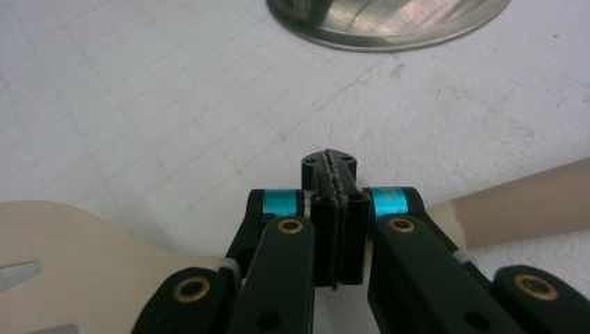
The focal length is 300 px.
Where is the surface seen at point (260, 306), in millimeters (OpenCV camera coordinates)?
(-5, 22, 47)

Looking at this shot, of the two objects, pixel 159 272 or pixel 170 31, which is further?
pixel 170 31

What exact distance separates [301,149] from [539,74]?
0.11 meters

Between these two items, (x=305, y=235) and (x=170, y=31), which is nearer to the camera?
(x=305, y=235)

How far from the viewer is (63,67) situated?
0.18 meters

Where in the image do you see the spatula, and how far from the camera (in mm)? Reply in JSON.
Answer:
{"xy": [89, 256], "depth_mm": 95}

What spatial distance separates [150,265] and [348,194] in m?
0.06

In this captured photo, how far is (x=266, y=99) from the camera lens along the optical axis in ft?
0.47

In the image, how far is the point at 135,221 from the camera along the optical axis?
0.12 meters

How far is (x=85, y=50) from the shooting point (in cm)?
19.0

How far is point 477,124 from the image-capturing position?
0.395 ft

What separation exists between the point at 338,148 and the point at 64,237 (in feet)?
0.34

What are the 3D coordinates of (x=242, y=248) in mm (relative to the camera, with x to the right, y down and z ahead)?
(-12, 19, 71)

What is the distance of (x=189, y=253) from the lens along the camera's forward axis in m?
0.10

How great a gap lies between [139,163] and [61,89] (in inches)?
3.33

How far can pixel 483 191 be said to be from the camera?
0.10m

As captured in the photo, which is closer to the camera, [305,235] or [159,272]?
[305,235]

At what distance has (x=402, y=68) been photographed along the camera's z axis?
143 mm
